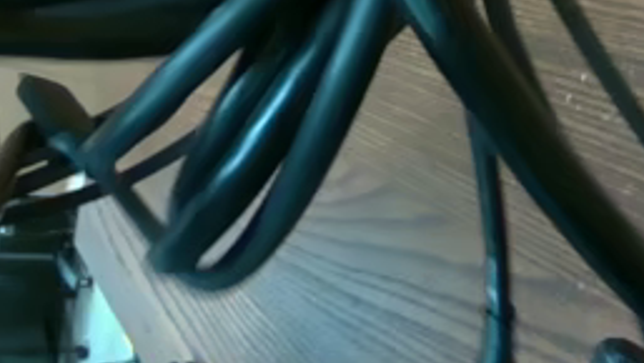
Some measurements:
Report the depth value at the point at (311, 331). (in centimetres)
49.2 cm
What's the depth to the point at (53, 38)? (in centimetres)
8.5 cm
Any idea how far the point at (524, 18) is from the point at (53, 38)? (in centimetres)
30.2 cm
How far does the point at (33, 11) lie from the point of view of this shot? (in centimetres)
8.5 cm
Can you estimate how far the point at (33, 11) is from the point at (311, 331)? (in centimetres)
42.2 cm
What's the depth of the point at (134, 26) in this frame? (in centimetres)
8.7 cm
